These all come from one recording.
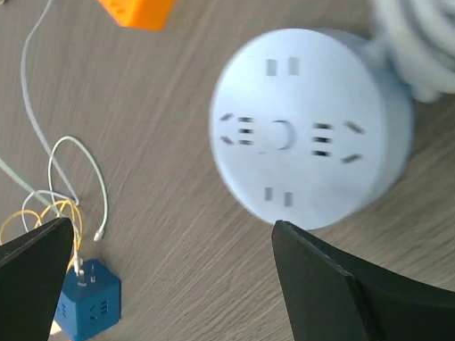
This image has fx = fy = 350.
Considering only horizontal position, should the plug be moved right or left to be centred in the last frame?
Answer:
right
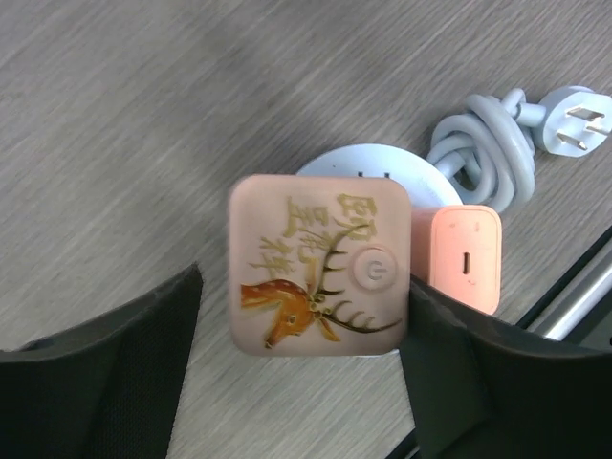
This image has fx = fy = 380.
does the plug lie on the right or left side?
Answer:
right
